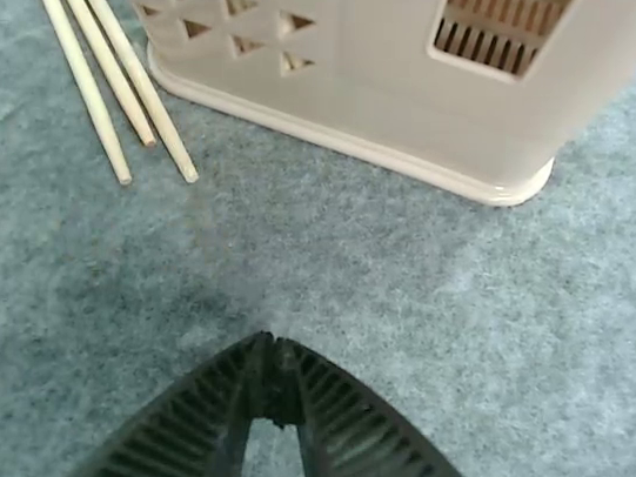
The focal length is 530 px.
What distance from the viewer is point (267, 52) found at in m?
0.150

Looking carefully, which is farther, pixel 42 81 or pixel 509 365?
pixel 42 81

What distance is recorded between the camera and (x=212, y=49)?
0.521 ft

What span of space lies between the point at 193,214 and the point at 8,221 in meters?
0.057

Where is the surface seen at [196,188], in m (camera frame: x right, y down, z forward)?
(-0.039, -0.016, 0.173)

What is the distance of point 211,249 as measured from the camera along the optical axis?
165 mm

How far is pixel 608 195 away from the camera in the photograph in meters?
0.177

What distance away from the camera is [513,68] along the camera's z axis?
0.426 feet

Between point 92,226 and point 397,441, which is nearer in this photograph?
point 397,441

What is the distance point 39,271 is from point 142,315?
0.035m

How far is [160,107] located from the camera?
17.8cm

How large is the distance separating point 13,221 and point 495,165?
0.149m

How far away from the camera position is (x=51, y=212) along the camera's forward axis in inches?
6.60

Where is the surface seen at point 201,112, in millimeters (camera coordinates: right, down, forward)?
(-40, -43, 183)

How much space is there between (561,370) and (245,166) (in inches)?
4.57

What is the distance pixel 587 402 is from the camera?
0.503ft

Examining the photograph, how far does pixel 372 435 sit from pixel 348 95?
0.097m

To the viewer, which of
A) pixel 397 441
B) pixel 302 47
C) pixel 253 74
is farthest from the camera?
pixel 253 74

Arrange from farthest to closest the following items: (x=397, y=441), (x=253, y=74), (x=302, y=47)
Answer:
(x=253, y=74) > (x=302, y=47) > (x=397, y=441)

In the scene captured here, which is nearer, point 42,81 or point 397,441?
point 397,441

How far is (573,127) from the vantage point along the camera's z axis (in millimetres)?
136

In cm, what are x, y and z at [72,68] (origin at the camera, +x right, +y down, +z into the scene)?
(-8.5, -5.9, 18.4)

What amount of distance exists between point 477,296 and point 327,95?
76 mm
